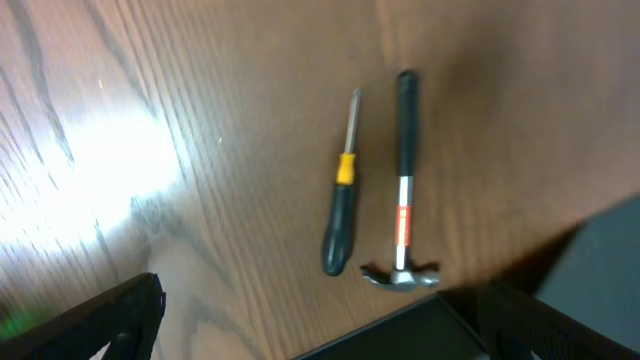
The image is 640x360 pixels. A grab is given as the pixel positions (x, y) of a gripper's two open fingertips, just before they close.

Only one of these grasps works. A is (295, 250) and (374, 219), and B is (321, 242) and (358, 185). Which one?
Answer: A

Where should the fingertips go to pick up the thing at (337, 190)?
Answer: [[315, 210], [362, 214]]

